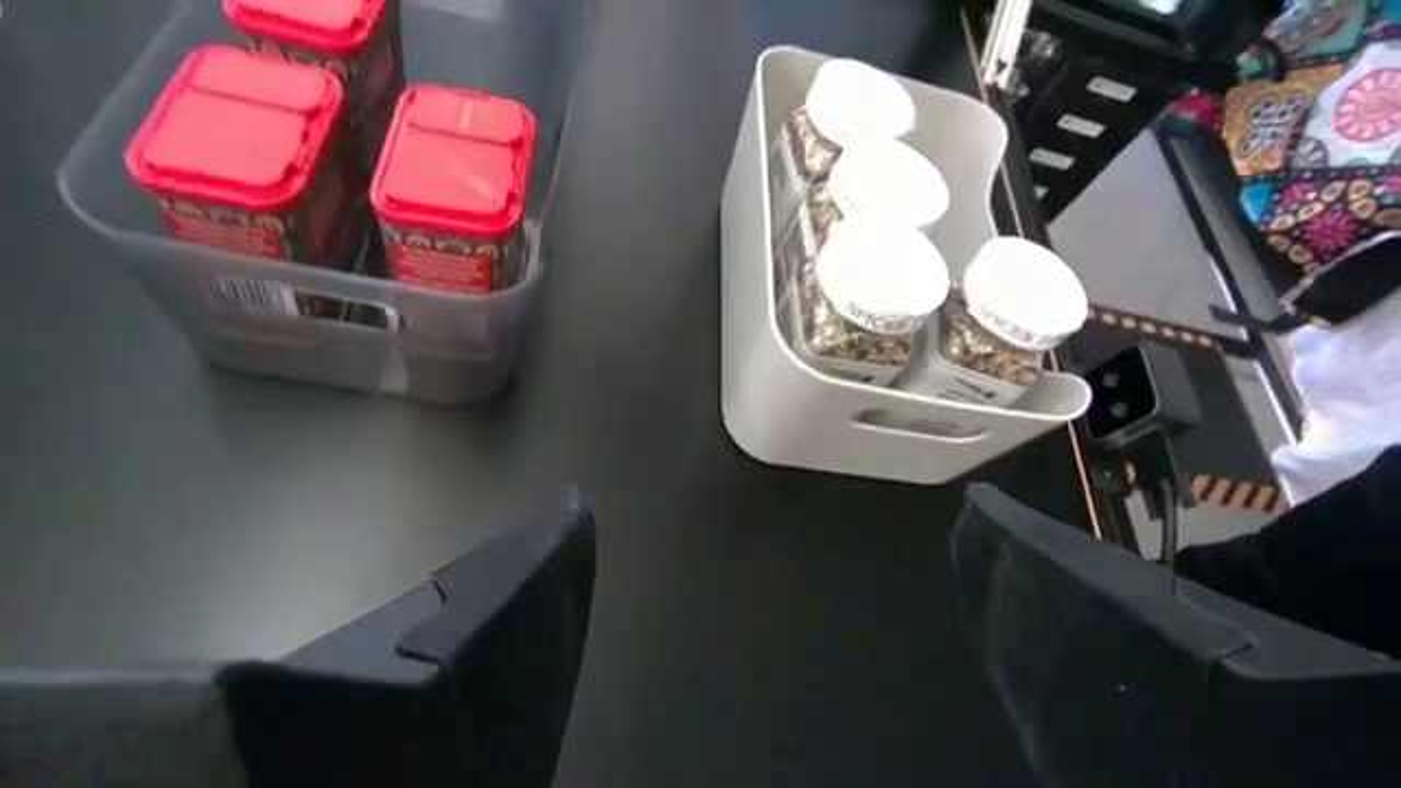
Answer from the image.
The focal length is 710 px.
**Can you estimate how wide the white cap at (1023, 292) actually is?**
Looks like 5 cm.

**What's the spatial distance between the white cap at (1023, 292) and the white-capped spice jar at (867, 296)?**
About 7 cm apart.

